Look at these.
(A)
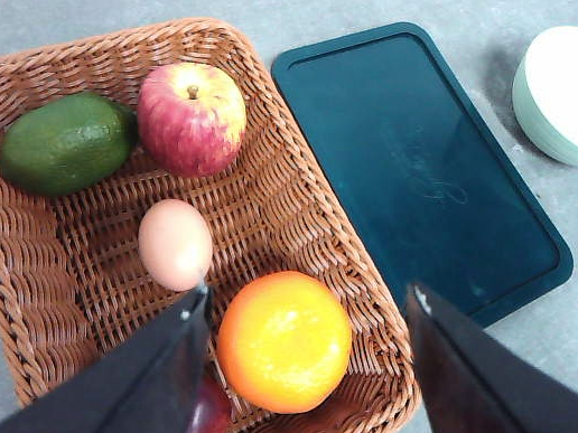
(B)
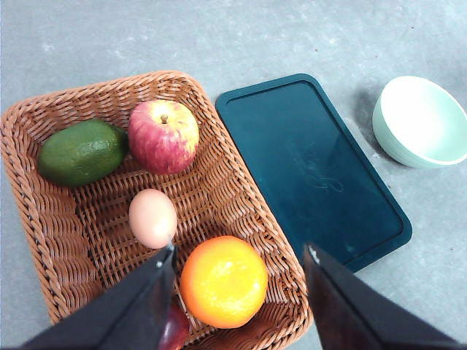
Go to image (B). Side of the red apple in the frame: left.
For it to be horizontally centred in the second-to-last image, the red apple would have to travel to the right.
